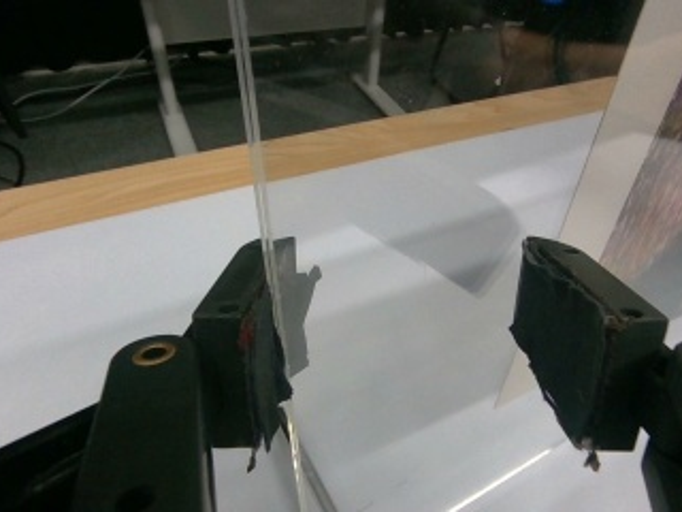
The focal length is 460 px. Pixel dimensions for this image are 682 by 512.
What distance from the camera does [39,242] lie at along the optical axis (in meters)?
0.285

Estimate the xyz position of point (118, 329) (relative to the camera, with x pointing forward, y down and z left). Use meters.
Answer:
(0.242, 0.038, 0.114)

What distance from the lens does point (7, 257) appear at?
0.276 meters

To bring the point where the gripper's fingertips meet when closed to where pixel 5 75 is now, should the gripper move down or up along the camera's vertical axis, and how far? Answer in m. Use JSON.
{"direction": "up", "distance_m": 0.686}

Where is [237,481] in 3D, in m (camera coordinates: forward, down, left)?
(0.190, 0.092, 0.042)

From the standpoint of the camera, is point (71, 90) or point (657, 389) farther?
point (71, 90)

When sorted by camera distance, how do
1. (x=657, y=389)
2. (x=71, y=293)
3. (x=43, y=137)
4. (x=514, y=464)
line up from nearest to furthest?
1. (x=657, y=389)
2. (x=514, y=464)
3. (x=71, y=293)
4. (x=43, y=137)

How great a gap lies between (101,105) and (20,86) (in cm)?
35.0

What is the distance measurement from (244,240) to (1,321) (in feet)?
0.430

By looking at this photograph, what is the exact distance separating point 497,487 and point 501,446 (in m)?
0.018

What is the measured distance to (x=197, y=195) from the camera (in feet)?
1.161

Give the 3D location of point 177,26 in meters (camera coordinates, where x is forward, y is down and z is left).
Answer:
(1.547, -0.756, 0.535)

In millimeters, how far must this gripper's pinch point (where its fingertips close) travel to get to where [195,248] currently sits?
203

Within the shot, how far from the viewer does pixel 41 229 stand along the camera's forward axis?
1.051 ft

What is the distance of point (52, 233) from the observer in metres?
0.292

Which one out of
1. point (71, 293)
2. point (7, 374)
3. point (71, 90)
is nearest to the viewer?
point (7, 374)

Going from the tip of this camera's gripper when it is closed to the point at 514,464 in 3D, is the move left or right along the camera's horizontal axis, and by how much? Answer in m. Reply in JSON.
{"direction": "right", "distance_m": 0.060}

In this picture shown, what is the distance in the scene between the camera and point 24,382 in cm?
21.9

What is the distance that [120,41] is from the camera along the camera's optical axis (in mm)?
1846

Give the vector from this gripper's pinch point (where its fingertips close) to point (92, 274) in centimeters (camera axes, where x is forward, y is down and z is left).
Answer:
(15.7, 0.3, 15.6)

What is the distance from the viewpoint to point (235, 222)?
12.04 inches

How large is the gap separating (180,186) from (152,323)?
0.148 metres

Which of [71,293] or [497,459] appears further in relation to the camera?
[71,293]

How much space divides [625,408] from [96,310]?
0.250m

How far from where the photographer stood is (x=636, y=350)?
7.0 centimetres

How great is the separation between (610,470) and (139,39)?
212.2 cm

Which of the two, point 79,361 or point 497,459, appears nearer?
point 497,459
